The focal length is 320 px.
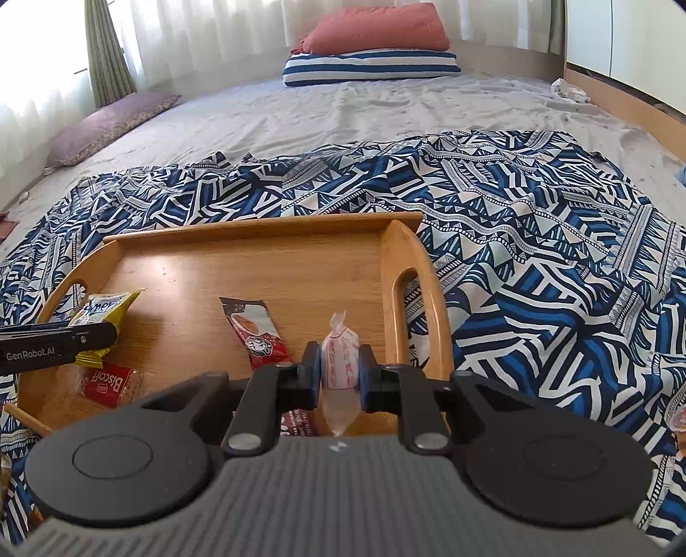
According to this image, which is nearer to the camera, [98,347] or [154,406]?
[154,406]

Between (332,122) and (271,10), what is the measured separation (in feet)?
3.533

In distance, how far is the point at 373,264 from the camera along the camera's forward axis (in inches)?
10.71

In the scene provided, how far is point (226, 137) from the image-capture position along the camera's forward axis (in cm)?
63.6

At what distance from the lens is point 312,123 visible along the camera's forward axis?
61.8 centimetres

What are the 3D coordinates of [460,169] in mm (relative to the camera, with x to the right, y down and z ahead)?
(166, -144, 404)

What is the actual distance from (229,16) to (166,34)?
14.29 inches

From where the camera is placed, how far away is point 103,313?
0.205 metres

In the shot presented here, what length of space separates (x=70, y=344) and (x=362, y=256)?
0.793 feet

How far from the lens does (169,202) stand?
0.404m

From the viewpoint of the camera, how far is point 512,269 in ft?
0.844

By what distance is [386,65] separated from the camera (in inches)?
36.89

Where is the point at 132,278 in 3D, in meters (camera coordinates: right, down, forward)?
(-0.221, 0.005, 0.289)

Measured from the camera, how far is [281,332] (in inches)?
8.95

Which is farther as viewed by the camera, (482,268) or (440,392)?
(482,268)

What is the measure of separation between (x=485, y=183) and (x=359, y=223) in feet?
0.615

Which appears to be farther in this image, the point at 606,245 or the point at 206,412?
the point at 606,245
